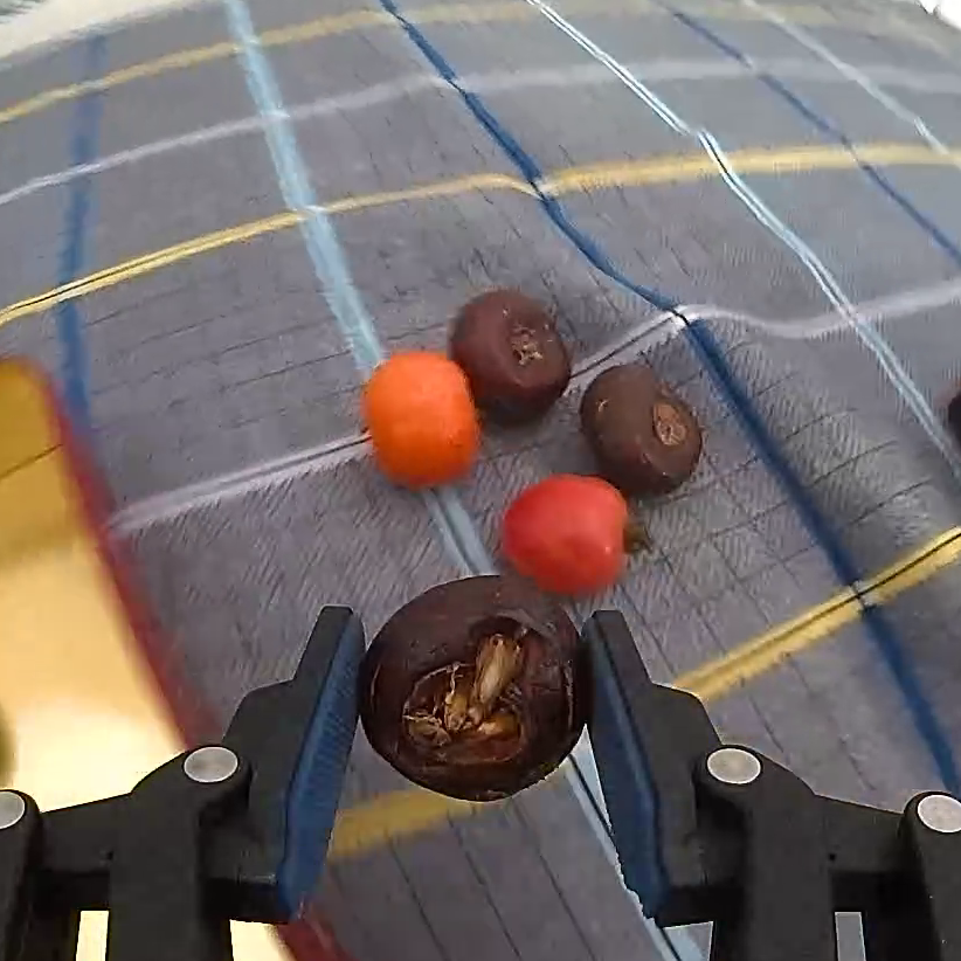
Query: After a left-right flip of the picture, where would the red fruit at column 566, row 527 sit relative to the small orange fruit at column 416, row 401: left or right?
Result: Left
Query: If the photo were cut vertically halfway between the small orange fruit at column 416, row 401 and the red fruit at column 566, row 527, would the small orange fruit at column 416, row 401 be on the left or right piece?
Result: Left
Query: Flicking between left and right images of a stereo camera here, which would appear to jump more: the dark wrinkled fruit at column 475, row 681 or the red fruit at column 566, row 527?
Result: The dark wrinkled fruit
Query: Assuming the dark wrinkled fruit at column 475, row 681 and the red fruit at column 566, row 527 were identical in real size, which would cover more pixels, the red fruit at column 566, row 527 or the dark wrinkled fruit at column 475, row 681?
Result: The dark wrinkled fruit
